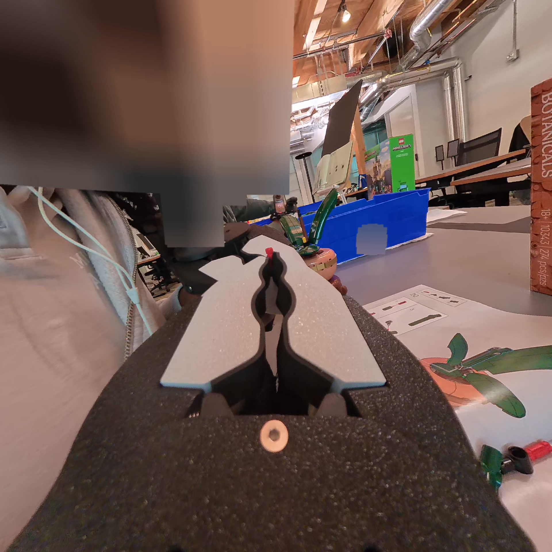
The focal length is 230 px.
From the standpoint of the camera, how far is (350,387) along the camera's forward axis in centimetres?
6.3

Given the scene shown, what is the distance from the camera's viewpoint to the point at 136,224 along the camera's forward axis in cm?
24.2

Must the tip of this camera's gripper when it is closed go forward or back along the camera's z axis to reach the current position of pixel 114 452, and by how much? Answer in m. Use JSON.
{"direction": "back", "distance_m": 0.094}

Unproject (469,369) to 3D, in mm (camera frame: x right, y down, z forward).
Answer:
(143, 70, 171)

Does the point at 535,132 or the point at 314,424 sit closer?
the point at 314,424

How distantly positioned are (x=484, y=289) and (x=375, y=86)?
5.721m

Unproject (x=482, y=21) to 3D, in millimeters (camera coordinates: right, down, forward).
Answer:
(3500, -4298, 3919)

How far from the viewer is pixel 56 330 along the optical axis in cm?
13.5

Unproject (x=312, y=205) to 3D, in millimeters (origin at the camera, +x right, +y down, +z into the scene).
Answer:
(263, -502, 1660)

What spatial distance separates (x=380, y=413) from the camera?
5.7 centimetres

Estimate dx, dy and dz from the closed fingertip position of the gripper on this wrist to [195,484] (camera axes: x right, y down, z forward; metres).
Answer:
(-0.013, 0.049, -0.101)

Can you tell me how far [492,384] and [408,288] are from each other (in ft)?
0.601

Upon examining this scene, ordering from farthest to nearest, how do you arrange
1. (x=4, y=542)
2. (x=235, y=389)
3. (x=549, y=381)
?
(x=549, y=381)
(x=4, y=542)
(x=235, y=389)

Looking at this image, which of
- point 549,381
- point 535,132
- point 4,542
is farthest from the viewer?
point 535,132

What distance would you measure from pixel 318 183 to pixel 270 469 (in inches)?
54.34

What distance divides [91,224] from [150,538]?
0.191m

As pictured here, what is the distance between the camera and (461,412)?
0.145 metres

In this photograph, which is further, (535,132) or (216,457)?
(535,132)

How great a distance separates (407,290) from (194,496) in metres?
0.341

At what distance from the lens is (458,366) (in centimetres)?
17.8

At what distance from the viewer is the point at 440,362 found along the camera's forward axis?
186 millimetres

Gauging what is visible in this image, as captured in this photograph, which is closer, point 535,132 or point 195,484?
point 195,484

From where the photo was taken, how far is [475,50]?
13.506 ft

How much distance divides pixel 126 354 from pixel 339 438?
0.166 m

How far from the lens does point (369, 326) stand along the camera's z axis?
0.266ft

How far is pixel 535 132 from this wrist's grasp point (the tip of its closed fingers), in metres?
0.262

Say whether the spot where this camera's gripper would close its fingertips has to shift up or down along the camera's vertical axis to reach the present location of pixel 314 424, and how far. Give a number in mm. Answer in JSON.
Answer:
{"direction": "down", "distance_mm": 43}
